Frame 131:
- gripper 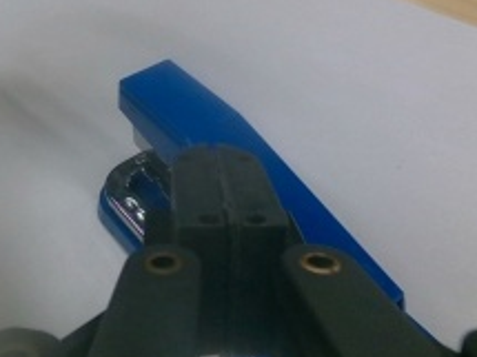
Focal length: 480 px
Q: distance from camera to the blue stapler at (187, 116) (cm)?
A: 15.5 cm
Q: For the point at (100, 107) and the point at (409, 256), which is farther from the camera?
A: the point at (100, 107)
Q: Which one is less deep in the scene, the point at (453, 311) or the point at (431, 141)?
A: the point at (453, 311)
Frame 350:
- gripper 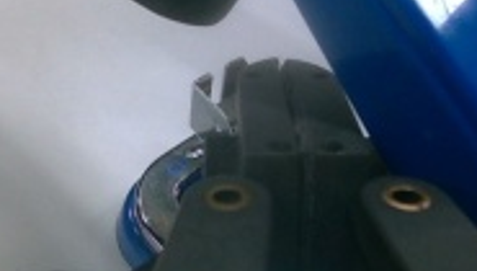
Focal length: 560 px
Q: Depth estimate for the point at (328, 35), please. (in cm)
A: 8.1 cm
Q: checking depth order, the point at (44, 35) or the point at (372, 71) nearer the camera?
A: the point at (372, 71)
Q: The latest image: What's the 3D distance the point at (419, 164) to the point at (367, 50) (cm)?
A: 1.8 cm
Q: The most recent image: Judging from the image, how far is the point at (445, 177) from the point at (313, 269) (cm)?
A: 2.1 cm
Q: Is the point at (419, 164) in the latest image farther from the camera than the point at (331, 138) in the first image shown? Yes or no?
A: no
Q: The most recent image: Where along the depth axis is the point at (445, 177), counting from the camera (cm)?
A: 7.0 cm
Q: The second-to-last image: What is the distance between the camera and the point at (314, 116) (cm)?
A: 24.6 cm
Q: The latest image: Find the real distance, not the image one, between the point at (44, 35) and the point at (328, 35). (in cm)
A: 12.7 cm
